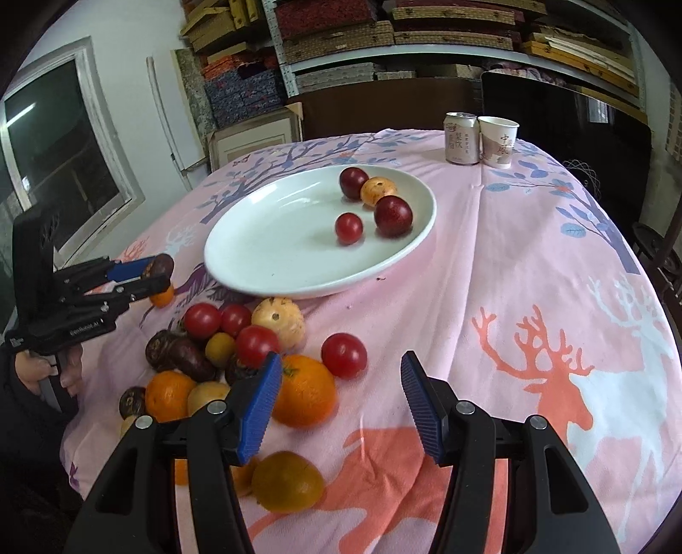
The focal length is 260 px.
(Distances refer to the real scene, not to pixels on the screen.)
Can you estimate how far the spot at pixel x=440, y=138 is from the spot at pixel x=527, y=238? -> I get 40.3 cm.
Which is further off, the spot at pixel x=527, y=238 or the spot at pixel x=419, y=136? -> It would be the spot at pixel x=419, y=136.
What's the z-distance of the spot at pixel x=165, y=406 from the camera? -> Close to 13.3 cm.
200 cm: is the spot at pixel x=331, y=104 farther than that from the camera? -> no
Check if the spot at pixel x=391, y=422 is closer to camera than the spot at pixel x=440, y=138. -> yes
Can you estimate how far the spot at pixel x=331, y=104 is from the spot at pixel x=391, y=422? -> Best guess: 133.4 cm.
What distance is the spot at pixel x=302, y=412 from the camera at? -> Its depth is about 13.2 cm.
